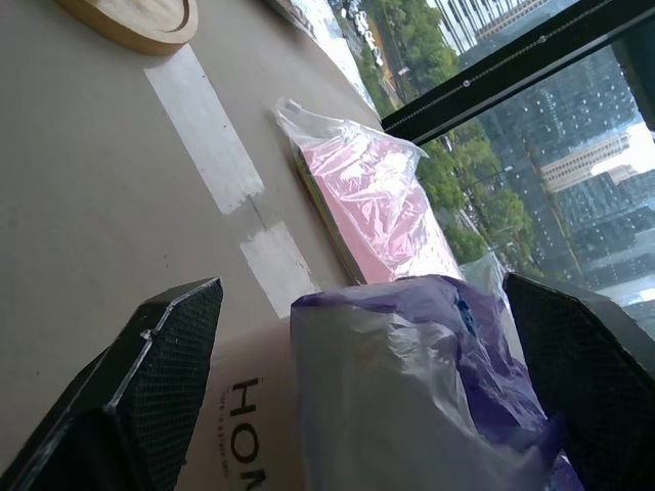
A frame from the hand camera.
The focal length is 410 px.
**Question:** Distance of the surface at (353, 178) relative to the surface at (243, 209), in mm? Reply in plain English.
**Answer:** Somewhere around 162 millimetres.

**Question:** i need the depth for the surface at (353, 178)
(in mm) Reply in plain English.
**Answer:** I'd estimate 397 millimetres.

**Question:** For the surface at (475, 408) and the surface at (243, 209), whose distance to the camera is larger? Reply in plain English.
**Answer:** Looks like the surface at (243, 209).

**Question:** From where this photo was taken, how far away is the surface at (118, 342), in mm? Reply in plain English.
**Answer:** 67 millimetres, roughly.

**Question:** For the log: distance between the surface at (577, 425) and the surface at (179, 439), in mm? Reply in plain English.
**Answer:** About 73 millimetres apart.

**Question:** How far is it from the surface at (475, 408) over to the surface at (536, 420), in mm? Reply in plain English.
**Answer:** It's about 13 millimetres.

